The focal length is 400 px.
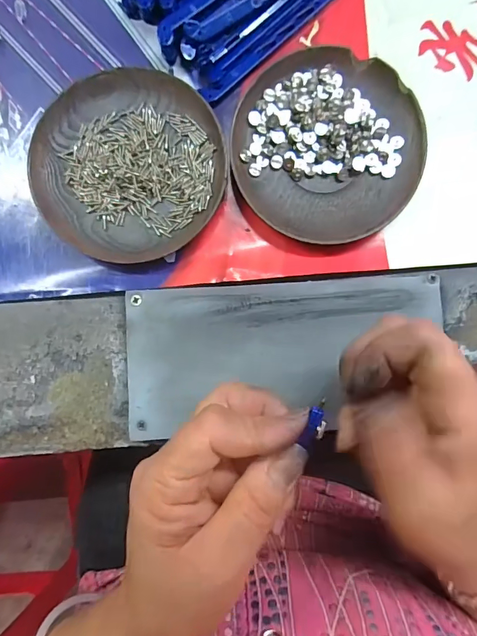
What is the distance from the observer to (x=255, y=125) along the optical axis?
0.243m

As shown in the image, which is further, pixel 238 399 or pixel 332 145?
pixel 332 145

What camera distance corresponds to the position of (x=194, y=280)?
251mm

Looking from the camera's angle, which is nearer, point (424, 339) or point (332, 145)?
point (424, 339)

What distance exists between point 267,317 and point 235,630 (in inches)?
6.92

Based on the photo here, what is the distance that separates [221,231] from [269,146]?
0.194ft

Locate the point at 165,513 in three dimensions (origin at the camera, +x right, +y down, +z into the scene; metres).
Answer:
(-0.030, 0.080, 0.163)

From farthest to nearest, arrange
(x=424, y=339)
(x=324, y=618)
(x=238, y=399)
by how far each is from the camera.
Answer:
(x=324, y=618) → (x=238, y=399) → (x=424, y=339)

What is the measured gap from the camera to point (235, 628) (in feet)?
0.718

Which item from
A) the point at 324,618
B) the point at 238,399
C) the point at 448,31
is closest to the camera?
the point at 238,399

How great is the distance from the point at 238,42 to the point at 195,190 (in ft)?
0.323

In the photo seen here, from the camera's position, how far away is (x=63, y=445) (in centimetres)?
25.8

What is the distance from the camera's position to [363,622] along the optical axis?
0.219m

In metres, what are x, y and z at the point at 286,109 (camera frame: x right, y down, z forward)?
(0.029, -0.125, 0.239)

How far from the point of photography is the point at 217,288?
25.0cm

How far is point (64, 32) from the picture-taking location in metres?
0.258

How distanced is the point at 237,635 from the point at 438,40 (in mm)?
373

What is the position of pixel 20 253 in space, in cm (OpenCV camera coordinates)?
(-14.1, -4.2, 25.6)

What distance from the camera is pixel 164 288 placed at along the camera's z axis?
25.1 cm

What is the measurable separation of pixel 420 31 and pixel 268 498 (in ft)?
0.952

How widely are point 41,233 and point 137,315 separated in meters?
0.084

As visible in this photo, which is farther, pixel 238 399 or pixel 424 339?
pixel 238 399

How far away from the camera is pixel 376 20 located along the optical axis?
0.255 metres
